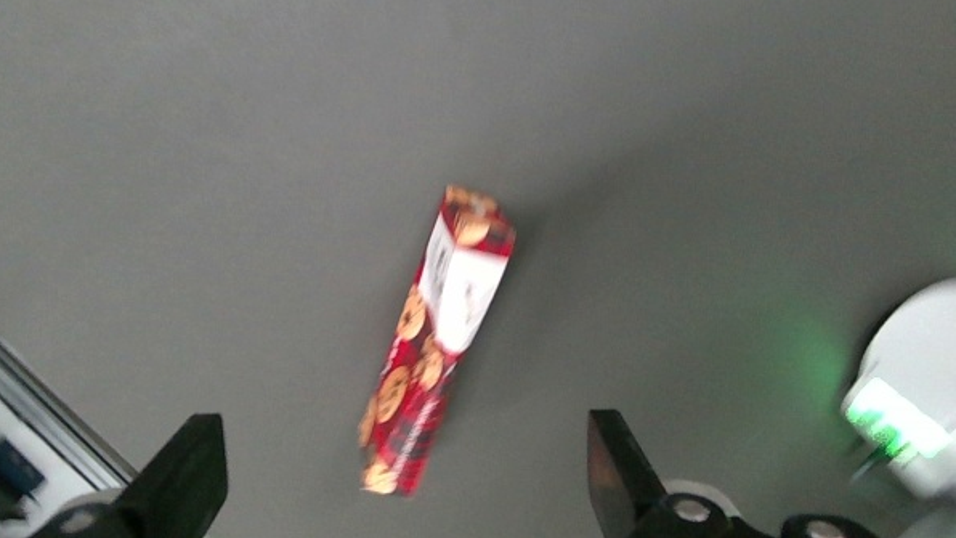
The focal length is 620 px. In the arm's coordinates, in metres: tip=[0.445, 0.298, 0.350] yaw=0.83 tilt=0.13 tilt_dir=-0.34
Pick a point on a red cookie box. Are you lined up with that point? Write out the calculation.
Red cookie box: pixel (469, 246)
Spot straight below the gripper: (406, 158)
Gap right in the image ≈ 0.041 m
Gap up in the image ≈ -0.045 m
Image right, in the arm's axes = (cos(yaw), sin(yaw)) = (cos(0.83), sin(0.83)) = (0.675, 0.738)
Image up, in the arm's axes = (-sin(yaw), cos(yaw)) = (-0.738, 0.675)
Move = gap right * image right + gap up * image up = 0.041 * (0.675, 0.738) + (-0.045) * (-0.738, 0.675) = (0.061, 0.000) m
Goal = tip + move = (0.445, 0.298) + (0.061, 0.000) = (0.506, 0.298) m
Distance to move = sqrt(0.061^2 + 0.000^2) = 0.061 m
Lined up (within 0.02 m)? 0.061 >= 0.02, so no
